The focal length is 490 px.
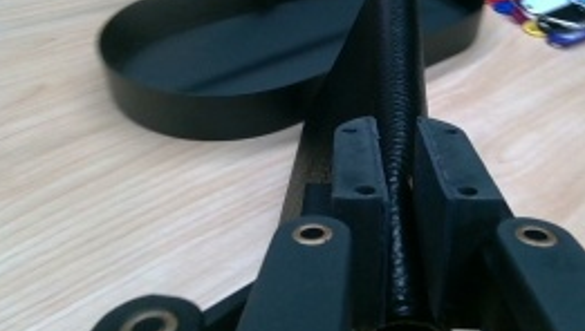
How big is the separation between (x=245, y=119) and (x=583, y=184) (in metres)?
0.184

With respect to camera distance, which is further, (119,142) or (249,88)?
(249,88)

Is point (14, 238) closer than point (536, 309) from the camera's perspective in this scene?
No

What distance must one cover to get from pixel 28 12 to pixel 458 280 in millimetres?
420

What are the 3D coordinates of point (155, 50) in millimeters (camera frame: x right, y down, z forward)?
(-95, -81, 348)

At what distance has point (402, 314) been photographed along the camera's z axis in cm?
8.5

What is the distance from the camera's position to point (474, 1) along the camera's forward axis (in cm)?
37.5

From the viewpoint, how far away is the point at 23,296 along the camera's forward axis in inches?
8.06

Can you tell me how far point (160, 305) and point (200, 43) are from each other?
0.315 m

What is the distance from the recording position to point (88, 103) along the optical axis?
302mm

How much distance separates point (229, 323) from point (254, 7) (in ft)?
1.173

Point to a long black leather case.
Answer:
(395, 54)

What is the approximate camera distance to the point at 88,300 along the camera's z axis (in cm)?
20.3

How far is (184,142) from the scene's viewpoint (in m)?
0.275

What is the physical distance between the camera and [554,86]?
1.029 ft

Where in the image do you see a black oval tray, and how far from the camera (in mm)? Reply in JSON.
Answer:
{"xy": [198, 108], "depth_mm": 260}

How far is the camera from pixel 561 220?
22.4 cm

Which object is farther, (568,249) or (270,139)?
(270,139)

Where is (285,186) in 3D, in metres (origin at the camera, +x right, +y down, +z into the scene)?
(-0.003, 0.010, 0.248)
